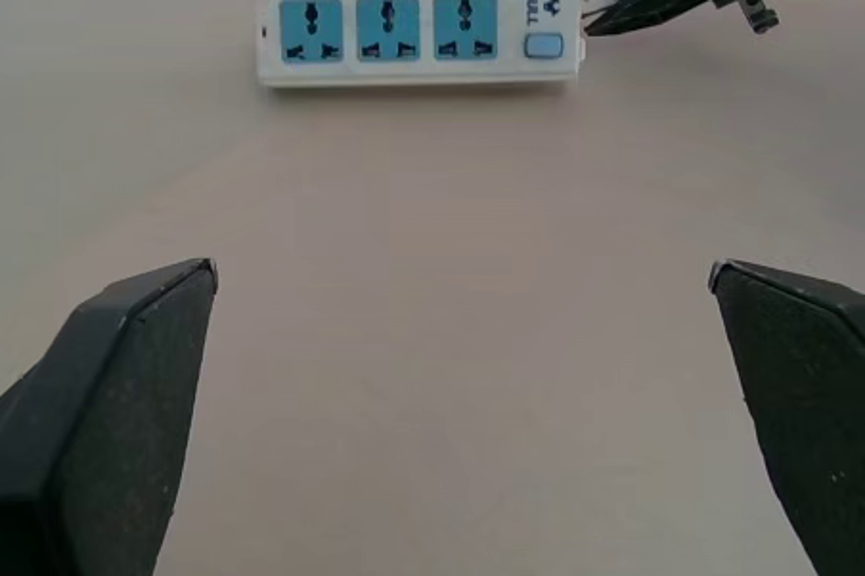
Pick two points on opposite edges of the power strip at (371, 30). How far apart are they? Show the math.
Physical span ≈ 16.4 cm
Edges: (257, 33), (578, 25)
Apparent span = √((578 − 257)² + (33 − 25)²) = 321 px
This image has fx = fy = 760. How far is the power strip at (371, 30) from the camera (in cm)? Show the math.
Depth = focal length × physical span / apparent span = 760 × 16.4 / 321 = 38.8 cm
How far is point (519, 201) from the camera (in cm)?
33.8
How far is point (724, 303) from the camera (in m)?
0.102
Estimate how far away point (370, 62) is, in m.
0.392
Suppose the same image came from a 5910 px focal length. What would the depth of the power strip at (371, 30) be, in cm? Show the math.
Depth = focal length × physical span / apparent span = 5910 × 16.4 / 321 = 301.9 cm
